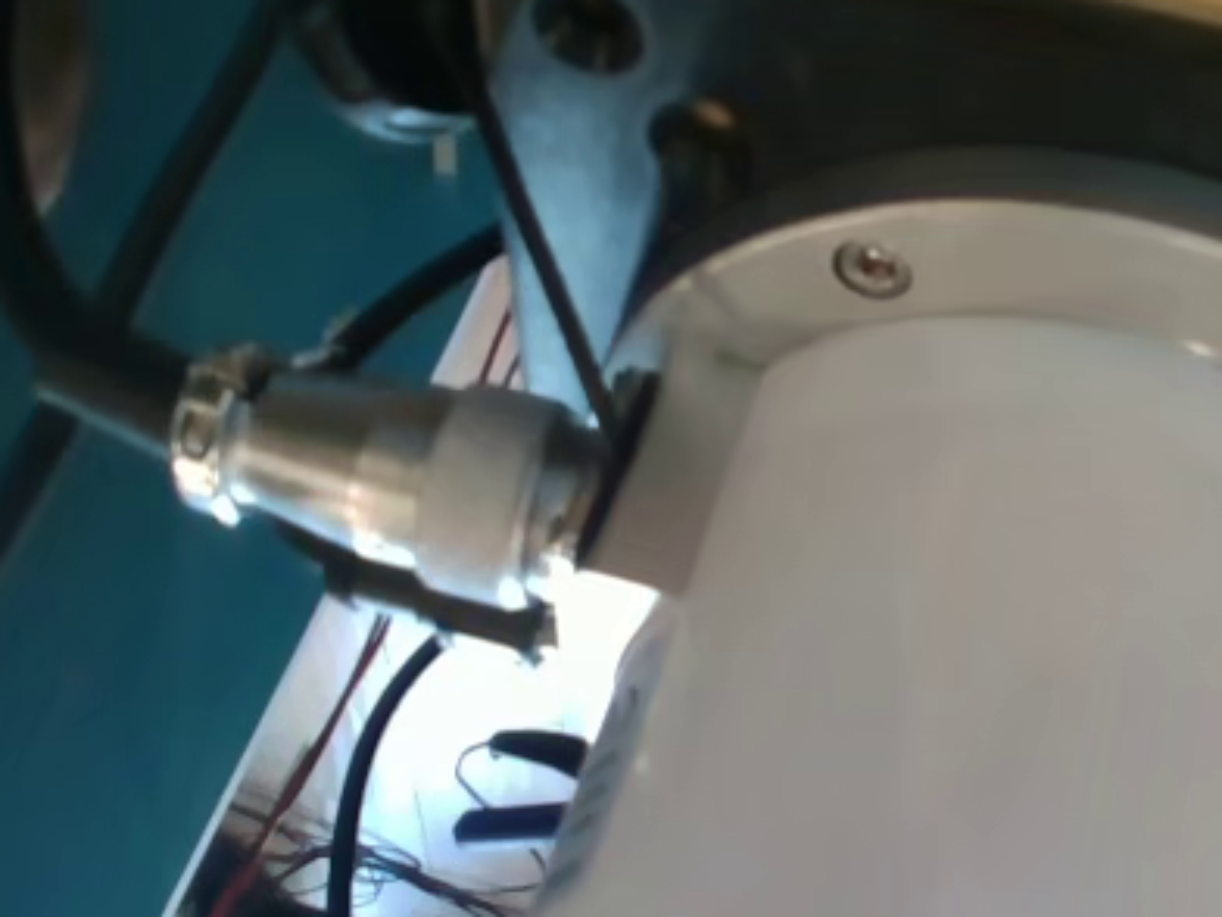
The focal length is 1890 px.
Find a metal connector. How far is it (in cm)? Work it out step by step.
Position in the image: (447, 485)
Edge pixels: (359, 552), (404, 386)
Apparent size = sqrt((404 - 359)^2 + (552 - 386)^2) = 172 px
True size: about 2.0 cm
Distance = focal length * true size / apparent size = 1890 * 2.0 / 172 = 22.0 cm
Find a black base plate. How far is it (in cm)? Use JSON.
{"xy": [696, 60], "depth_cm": 20.1}
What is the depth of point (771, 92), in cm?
20.2
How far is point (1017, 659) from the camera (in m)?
0.176
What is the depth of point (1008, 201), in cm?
19.3
